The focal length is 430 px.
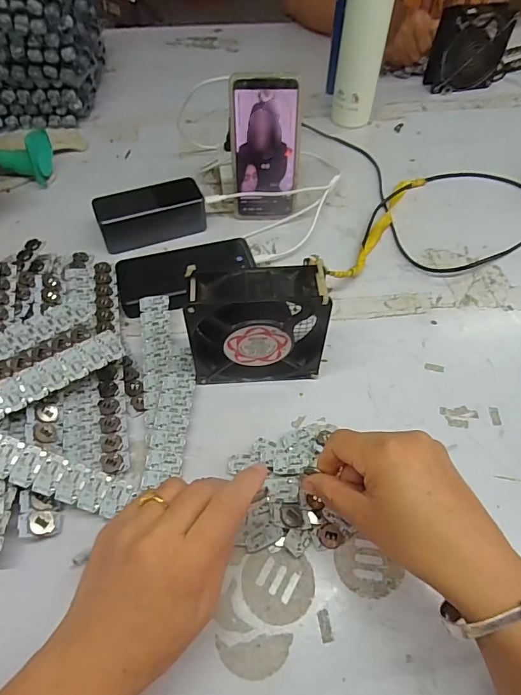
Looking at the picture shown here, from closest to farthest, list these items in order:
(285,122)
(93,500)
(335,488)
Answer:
(335,488) → (93,500) → (285,122)

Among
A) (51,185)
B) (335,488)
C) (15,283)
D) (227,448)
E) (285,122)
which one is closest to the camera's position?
(335,488)

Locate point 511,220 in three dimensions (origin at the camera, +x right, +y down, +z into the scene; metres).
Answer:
(0.344, -0.174, 0.588)

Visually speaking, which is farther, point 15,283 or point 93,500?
point 15,283

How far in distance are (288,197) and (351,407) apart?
0.985ft

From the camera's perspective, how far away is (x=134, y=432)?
0.395m

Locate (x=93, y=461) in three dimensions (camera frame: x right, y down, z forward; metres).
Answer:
(-0.143, 0.098, 0.370)

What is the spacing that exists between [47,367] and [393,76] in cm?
83.9

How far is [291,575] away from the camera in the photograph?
0.329 metres

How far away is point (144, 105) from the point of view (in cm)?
76.0

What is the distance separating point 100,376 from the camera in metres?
0.416

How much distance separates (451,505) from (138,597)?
0.181 metres

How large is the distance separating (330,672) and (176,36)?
1123 millimetres

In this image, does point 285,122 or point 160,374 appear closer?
point 160,374

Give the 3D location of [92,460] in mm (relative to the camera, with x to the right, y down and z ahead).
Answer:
(-145, 97, 369)

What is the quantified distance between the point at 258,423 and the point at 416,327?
0.207m

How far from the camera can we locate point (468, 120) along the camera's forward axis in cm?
74.2

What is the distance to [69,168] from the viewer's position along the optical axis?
2.091 feet

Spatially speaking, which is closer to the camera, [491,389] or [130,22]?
[491,389]

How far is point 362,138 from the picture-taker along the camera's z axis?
2.299ft

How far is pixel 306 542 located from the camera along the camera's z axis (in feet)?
1.118

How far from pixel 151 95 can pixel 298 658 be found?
2.821 feet

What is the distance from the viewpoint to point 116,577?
0.788 ft
